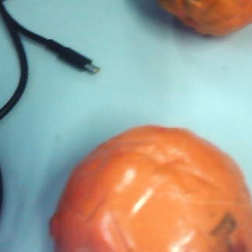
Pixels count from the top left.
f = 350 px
the edge fruit at column 157, row 214 along-axis offset from the jaw tips (millimetres): 11
TCP aim correction toward the edge fruit at column 157, row 214 (millimetres): 10 right / 3 up
